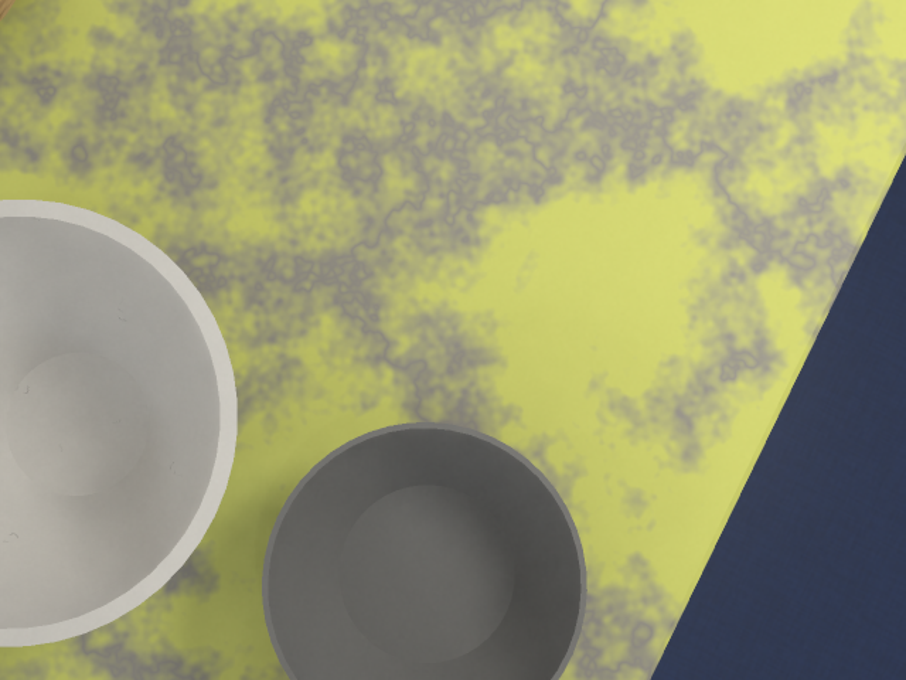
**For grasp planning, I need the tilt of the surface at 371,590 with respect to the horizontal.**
about 0°

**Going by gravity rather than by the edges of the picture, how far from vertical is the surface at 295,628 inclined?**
about 25°

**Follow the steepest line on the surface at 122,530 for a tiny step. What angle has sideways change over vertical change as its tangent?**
about 35°

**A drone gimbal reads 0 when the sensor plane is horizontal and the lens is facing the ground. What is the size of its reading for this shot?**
about 5°

